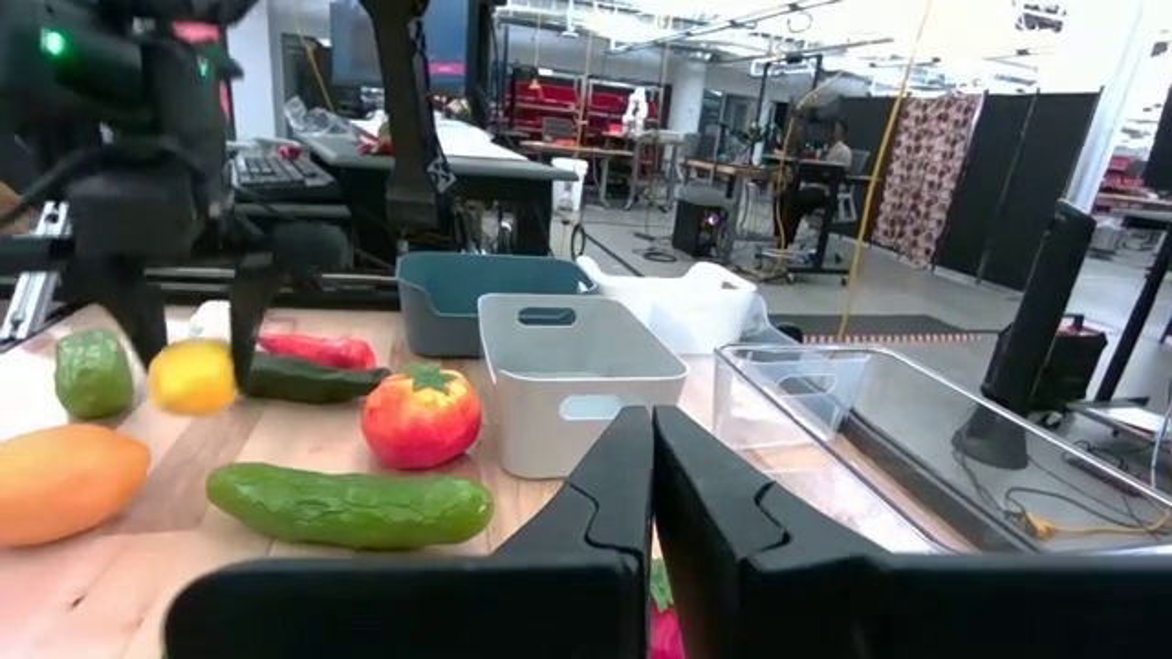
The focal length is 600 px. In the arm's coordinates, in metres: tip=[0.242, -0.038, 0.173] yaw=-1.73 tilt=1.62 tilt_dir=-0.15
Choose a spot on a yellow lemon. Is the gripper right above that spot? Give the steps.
Yellow lemon: at (193, 381)
Spot straight below the gripper: below the image
Offset right in the image ≈ -0.234 m
Offset up in the image ≈ 0.223 m
Image right, in the arm's axes = (cos(yaw), sin(yaw)) = (cos(-1.73), sin(-1.73)) = (-0.159, -0.987)
Image up, in the arm's axes = (-sin(yaw), cos(yaw)) = (0.987, -0.159)
Move = offset right * image right + offset up * image up = -0.234 * (-0.159, -0.987) + 0.223 * (0.987, -0.159) = (0.257, 0.196) m
Target = tip + move = (0.242, -0.038) + (0.257, 0.196) = (0.499, 0.158) m
Distance to move = sqrt(0.257^2 + 0.196^2) = 0.323 m
Lined up (within 0.02 m)? 0.323 >= 0.02, so no
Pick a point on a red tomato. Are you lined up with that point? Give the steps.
Red tomato: at (422, 410)
Spot straight below the gripper: below the image
Offset right in the image ≈ -0.108 m
Offset up in the image ≈ 0.258 m
Image right, in the arm's axes = (cos(yaw), sin(yaw)) = (cos(-1.73), sin(-1.73)) = (-0.159, -0.987)
Image up, in the arm's axes = (-sin(yaw), cos(yaw)) = (0.987, -0.159)
Move = offset right * image right + offset up * image up = -0.108 * (-0.159, -0.987) + 0.258 * (0.987, -0.159) = (0.272, 0.066) m
Target = tip + move = (0.242, -0.038) + (0.272, 0.066) = (0.514, 0.028) m
Distance to move = sqrt(0.272^2 + 0.066^2) = 0.280 m
Lined up (within 0.02 m)? 0.280 >= 0.02, so no
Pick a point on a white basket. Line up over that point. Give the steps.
White basket: at (552, 387)
Spot straight below the gripper: below the image
Offset right in the image ≈ -0.026 m
Offset up in the image ≈ 0.260 m
Image right, in the arm's axes = (cos(yaw), sin(yaw)) = (cos(-1.73), sin(-1.73)) = (-0.159, -0.987)
Image up, in the arm's axes = (-sin(yaw), cos(yaw)) = (0.987, -0.159)
Move = offset right * image right + offset up * image up = -0.026 * (-0.159, -0.987) + 0.260 * (0.987, -0.159) = (0.261, -0.016) m
Target = tip + move = (0.242, -0.038) + (0.261, -0.016) = (0.503, -0.054) m
Distance to move = sqrt(0.261^2 + (-0.016)^2) = 0.261 m
Lined up already (within 0.02 m)? 0.261 >= 0.02, so no
